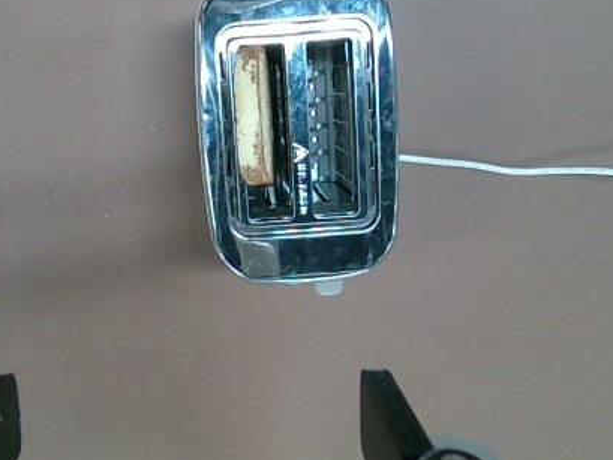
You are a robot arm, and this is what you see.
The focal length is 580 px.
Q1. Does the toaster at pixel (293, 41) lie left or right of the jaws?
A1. Right, no doubt.

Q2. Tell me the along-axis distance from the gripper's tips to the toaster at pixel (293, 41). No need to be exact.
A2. Still 29 cm.

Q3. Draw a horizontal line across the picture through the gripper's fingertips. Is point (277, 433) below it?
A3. Yes.

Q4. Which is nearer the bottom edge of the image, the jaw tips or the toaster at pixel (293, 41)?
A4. The jaw tips are nearer the bottom of the image than the toaster at pixel (293, 41).

